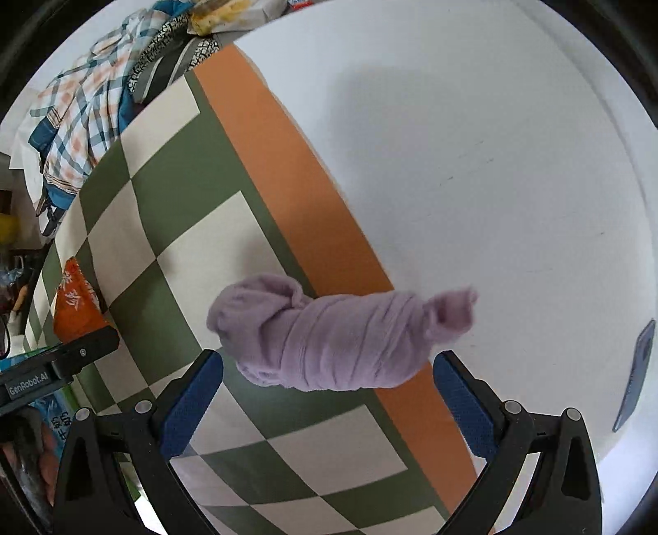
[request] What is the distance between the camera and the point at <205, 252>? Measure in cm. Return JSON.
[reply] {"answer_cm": 13.8}
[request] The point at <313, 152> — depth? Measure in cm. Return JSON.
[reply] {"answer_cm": 12.8}
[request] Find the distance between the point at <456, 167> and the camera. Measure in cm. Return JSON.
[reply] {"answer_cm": 12.2}
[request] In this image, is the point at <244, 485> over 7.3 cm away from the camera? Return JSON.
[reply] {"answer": true}
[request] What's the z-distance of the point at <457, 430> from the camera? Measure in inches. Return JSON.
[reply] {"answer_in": 5.2}
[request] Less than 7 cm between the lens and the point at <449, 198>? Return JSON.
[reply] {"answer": false}
